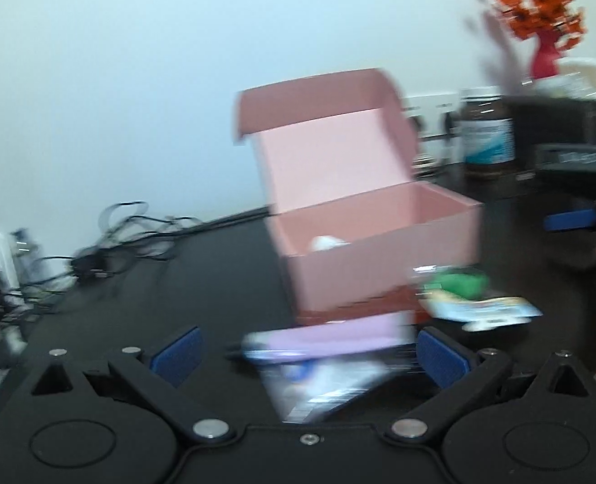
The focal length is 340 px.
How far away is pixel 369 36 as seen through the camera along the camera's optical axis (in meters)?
0.590

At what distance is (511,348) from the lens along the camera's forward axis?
186mm

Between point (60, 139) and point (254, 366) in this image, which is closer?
point (254, 366)

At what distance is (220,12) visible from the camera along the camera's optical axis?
1.739ft

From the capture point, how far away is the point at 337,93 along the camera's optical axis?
0.384 m

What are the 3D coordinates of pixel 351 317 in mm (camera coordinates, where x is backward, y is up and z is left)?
(-264, -60, -43)

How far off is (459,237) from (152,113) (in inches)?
22.19

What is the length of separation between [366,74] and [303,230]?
0.207 meters

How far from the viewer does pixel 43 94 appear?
0.504 meters

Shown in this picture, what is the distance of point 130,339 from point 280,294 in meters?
0.159

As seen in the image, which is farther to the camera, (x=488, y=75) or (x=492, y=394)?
(x=488, y=75)

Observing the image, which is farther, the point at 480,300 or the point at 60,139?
the point at 60,139

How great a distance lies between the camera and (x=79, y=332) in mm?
328

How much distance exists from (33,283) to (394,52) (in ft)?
2.925

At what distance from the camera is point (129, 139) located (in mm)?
575

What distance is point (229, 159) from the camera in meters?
0.623

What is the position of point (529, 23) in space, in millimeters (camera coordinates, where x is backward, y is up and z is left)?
(-492, 483, -497)

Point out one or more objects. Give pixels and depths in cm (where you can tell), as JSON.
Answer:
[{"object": "open pink cardboard box", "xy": [382, 244], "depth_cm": 26.4}, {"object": "white tube", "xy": [328, 242]}, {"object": "purple-topped packet", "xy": [328, 363], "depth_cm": 19.6}]
